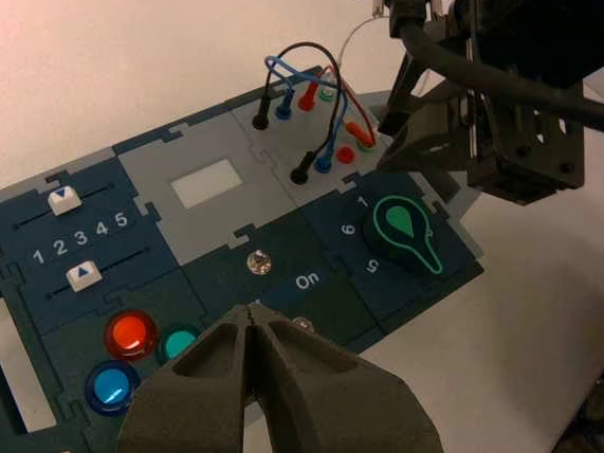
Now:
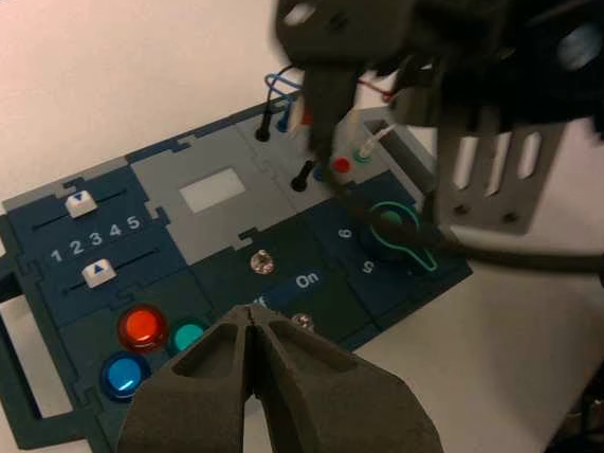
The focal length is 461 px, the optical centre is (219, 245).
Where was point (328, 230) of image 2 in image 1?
[330, 226]
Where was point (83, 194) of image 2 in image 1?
[66, 189]
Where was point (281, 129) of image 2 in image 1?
[281, 116]
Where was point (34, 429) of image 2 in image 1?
[15, 445]
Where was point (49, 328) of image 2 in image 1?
[31, 336]
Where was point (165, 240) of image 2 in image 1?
[156, 239]
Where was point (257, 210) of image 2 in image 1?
[254, 204]
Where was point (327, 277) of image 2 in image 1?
[328, 278]
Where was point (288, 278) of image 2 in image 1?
[287, 279]
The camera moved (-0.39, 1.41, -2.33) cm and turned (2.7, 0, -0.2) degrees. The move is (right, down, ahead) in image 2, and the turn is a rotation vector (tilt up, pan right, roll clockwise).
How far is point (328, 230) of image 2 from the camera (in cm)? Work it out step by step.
In image 1: (330, 226)
Lens distortion: small
Without the rotation = (330, 226) rotated by (-2.7, 0, 0.2) degrees = (330, 248)
Parallax in y = 248 - 230 = 18 px
Pixels from centre = 248 - 245 = 3 px
Depth = (focal length * move down - pixels from centre * move ahead) / parallax = (461 * 1.41 - 3 * (-2.33)) / 18 = (650.01 - (-6.99)) / 18 = 657 / 18 = 36.5 cm
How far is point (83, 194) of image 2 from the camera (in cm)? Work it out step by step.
In image 1: (66, 189)
Lens distortion: small
Without the rotation = (66, 189) rotated by (-2.7, 0, 0.2) degrees = (67, 210)
Parallax in x = 67 - 83 = -16 px
Pixels from centre = 67 - 219 = -152 px
Depth = (focal length * move right - pixels from centre * move ahead) / parallax = (461 * (-0.39) - (-152) * (-2.33)) / (-16) = (-179.79 - 354.16) / (-16) = -533.95 / (-16) = 33.4 cm
